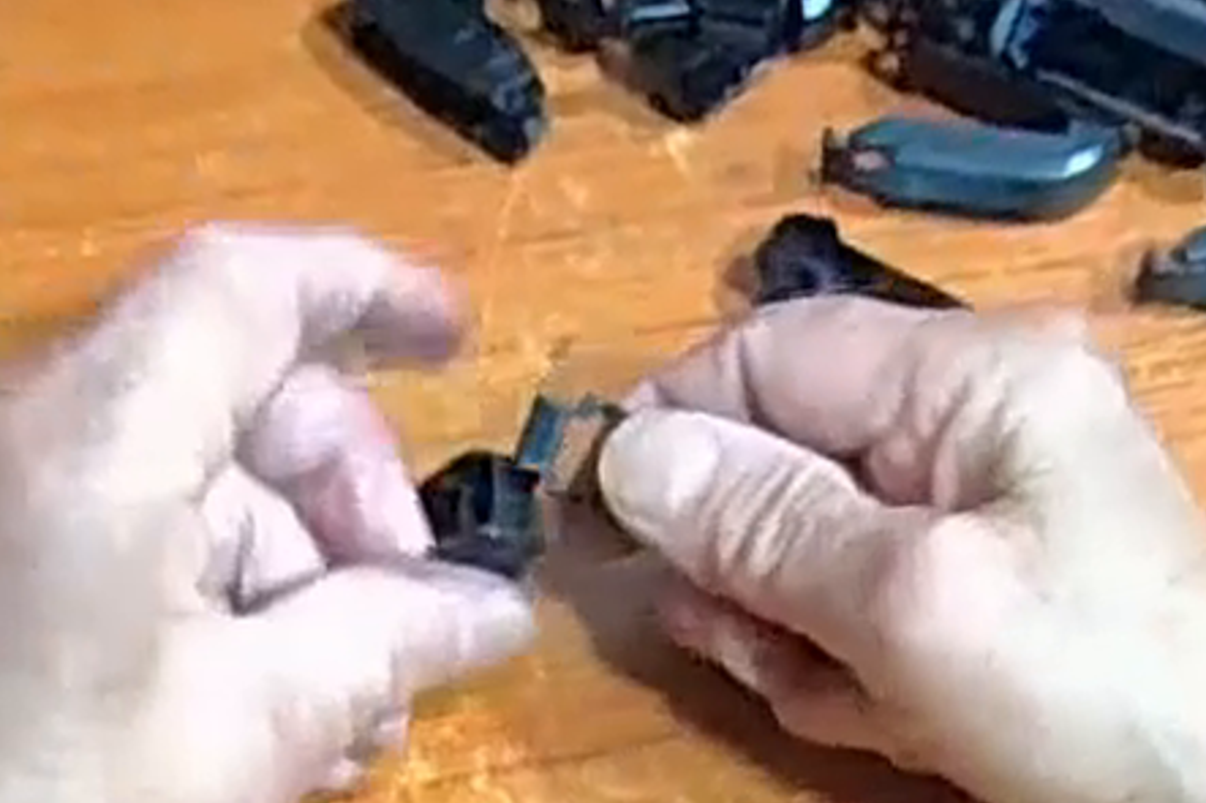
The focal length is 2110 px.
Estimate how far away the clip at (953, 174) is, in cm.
40.4
